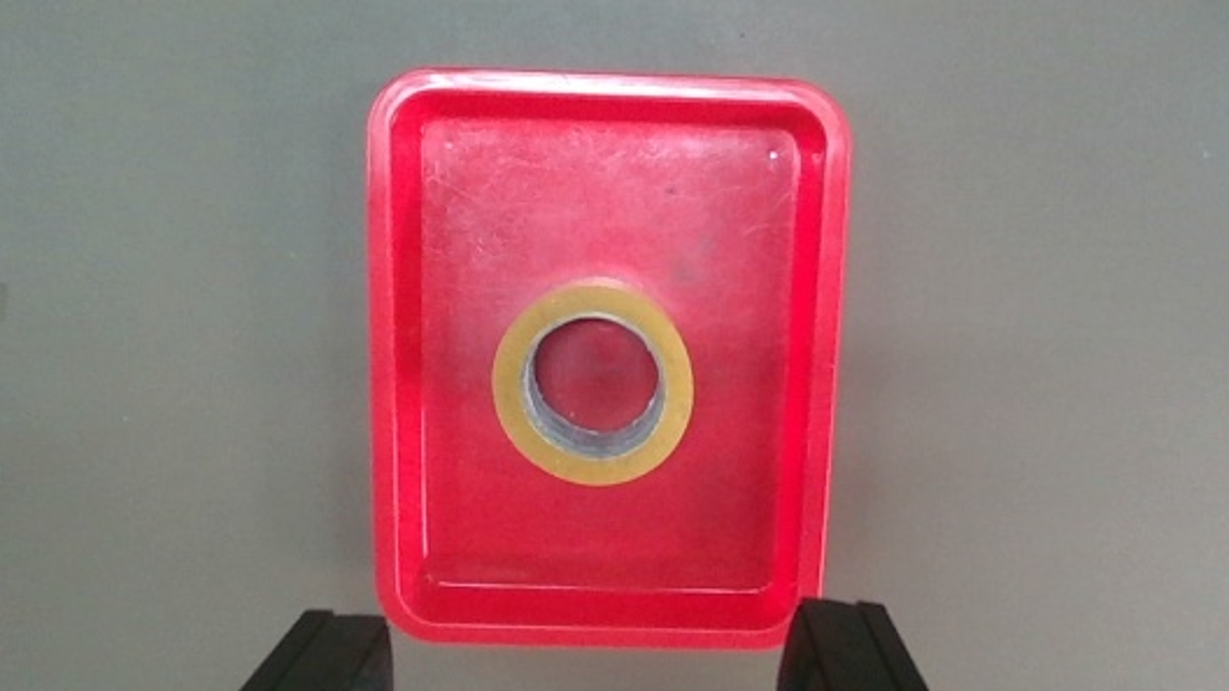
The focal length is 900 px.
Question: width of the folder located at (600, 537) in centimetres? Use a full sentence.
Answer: I can't see the folder here.

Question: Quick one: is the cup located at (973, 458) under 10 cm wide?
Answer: I can't find the cup in this picture.

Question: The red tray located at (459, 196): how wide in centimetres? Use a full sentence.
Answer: The red tray located at (459, 196) has a width of 27 cm.

